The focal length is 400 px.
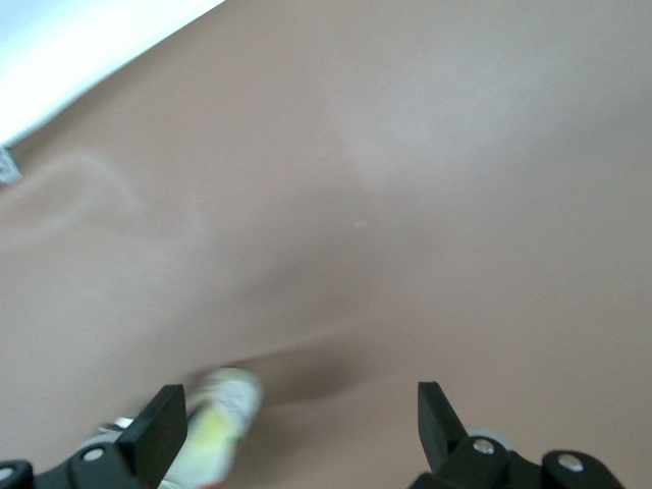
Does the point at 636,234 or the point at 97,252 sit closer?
the point at 636,234

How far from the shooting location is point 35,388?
574 mm

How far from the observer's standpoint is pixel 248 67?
45.7cm

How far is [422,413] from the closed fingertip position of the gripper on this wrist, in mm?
49

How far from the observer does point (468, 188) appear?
1.503ft

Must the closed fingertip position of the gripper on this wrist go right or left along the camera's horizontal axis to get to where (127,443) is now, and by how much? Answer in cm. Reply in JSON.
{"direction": "left", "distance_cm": 4.7}

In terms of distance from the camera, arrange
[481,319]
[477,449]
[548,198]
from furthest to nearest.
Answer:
[481,319] → [548,198] → [477,449]

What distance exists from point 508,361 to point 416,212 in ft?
0.73

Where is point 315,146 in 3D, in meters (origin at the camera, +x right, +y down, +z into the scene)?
(-0.016, -0.118, 0.467)

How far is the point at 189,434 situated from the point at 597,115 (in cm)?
55.2

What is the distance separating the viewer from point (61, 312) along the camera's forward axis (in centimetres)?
54.4

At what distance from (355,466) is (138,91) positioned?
1.864ft

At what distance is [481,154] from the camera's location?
0.45m

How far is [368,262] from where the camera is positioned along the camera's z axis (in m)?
0.49

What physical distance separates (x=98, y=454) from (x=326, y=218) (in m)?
0.39

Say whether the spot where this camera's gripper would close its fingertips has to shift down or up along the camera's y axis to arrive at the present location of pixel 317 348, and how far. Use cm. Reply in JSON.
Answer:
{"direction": "down", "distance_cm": 7.5}

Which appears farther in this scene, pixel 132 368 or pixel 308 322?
pixel 132 368

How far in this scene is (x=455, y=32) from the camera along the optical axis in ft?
1.40

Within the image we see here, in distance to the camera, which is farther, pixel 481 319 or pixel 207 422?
pixel 481 319

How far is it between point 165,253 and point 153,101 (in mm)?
189

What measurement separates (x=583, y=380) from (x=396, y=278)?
10.51 inches

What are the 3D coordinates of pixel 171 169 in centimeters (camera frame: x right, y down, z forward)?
(-19.6, -9.6, 49.1)

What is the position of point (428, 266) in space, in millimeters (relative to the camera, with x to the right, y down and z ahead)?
(122, 25, 481)

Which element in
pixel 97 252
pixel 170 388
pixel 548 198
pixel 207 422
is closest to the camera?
pixel 170 388

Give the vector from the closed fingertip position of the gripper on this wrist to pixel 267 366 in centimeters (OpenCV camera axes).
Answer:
(-7.1, 10.2, 36.6)

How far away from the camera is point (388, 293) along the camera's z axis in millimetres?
493

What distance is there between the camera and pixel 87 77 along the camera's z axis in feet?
1.55
